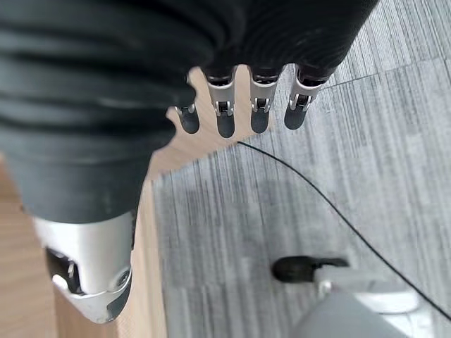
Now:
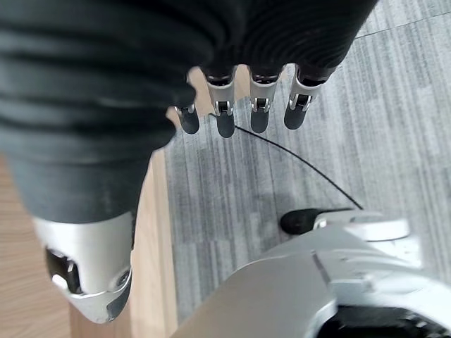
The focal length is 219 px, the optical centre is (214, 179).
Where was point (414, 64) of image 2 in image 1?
[403, 110]
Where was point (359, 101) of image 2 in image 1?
[348, 148]
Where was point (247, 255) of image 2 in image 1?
[239, 302]
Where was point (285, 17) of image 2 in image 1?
on the gripper
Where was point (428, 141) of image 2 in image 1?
[418, 190]
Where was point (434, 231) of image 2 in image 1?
[424, 283]
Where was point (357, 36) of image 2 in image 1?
[346, 81]
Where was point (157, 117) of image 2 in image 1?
on the gripper
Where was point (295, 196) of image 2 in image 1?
[287, 242]
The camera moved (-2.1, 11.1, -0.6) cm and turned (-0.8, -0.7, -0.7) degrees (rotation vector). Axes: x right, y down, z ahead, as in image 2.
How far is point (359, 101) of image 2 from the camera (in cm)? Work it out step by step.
Same point in image 1: (348, 148)
Lens distortion: small
Corrected for the turn = (348, 148) rotated by (0.8, 0.7, 0.7) degrees = (352, 146)
Disparity in y = 146 - 101 = 45 px
Pixels from centre = 146 - 179 = -33 px
Depth = (focal length * move down - pixels from centre * move ahead) / disparity = (219 * 11.1 - (-33) * (-0.6)) / 45 = (2430.9 - 19.8) / 45 = 2411.1 / 45 = 53.6 cm
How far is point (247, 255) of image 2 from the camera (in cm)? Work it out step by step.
Same point in image 1: (239, 302)
Lens distortion: small
Corrected for the turn = (239, 302) rotated by (0.8, 0.7, 0.7) degrees = (240, 298)
Disparity in y = 298 - 255 = 43 px
Pixels from centre = 298 - 179 = 119 px
Depth = (focal length * move down - pixels from centre * move ahead) / disparity = (219 * 11.1 - 119 * (-0.6)) / 43 = (2430.9 - (-71.4)) / 43 = 2502.3 / 43 = 58.2 cm
